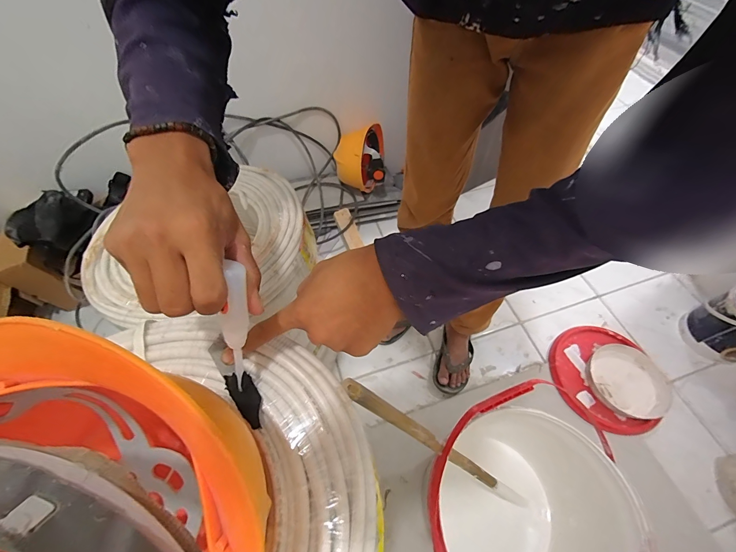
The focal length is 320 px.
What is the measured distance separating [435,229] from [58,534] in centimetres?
24.7

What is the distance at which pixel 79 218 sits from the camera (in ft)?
3.014

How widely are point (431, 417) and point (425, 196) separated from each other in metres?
0.599

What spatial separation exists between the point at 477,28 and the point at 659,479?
1144 millimetres

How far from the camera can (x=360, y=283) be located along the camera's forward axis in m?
0.252

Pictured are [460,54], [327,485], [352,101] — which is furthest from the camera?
[352,101]

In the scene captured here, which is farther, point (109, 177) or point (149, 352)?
point (109, 177)

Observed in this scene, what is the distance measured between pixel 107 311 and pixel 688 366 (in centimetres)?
147.7

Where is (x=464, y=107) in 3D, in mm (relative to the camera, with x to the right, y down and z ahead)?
(163, -284, 536)

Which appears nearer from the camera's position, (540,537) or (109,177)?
(540,537)

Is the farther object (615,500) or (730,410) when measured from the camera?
(730,410)

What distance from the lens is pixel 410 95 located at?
1.813 feet

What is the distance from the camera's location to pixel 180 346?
0.981ft

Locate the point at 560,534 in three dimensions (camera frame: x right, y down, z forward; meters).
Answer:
(0.374, 0.501, 0.615)

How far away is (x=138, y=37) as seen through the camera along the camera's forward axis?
262 millimetres

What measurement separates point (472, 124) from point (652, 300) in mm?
1072

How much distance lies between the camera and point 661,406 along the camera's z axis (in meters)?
0.902

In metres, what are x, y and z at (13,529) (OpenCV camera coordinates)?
(-0.116, 0.083, 0.104)

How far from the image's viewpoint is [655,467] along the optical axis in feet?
2.794

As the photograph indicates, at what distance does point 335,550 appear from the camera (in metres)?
0.227

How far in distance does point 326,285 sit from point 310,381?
92 millimetres

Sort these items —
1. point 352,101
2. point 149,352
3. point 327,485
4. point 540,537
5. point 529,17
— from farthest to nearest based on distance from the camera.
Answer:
point 352,101 > point 540,537 > point 529,17 > point 149,352 > point 327,485

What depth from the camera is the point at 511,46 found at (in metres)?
0.465
